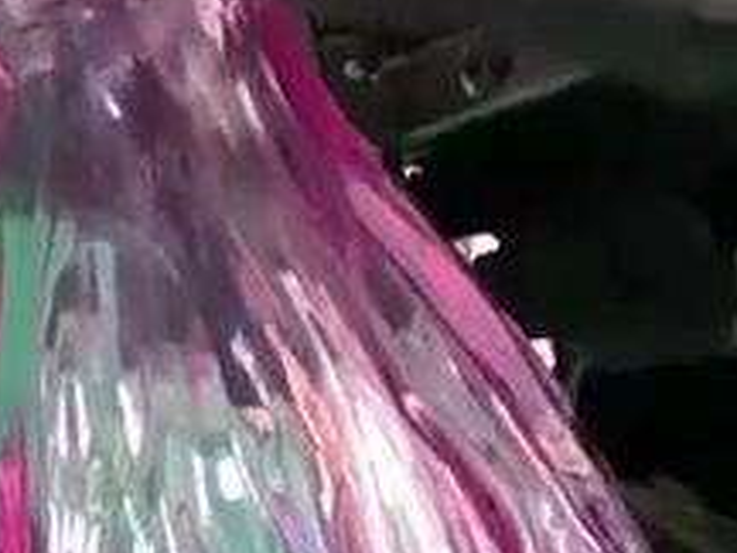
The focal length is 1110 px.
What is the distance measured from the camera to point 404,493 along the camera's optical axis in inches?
3.21

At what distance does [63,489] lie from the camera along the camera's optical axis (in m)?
0.081

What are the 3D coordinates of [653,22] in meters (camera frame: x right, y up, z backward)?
(0.017, 0.016, -0.076)

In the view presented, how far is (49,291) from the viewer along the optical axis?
0.084 m

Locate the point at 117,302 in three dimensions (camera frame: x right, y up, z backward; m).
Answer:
(-0.019, -0.002, -0.083)

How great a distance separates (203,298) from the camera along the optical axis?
8.2cm

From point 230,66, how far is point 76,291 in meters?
0.021

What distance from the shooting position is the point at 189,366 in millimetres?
81

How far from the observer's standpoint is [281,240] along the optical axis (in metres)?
0.084

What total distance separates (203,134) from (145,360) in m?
0.018

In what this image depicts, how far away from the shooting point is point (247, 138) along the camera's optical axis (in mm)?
86

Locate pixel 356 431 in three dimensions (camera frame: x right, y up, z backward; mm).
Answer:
(-1, -11, -81)

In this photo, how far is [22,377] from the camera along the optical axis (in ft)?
0.271

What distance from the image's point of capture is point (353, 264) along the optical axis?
0.086 meters
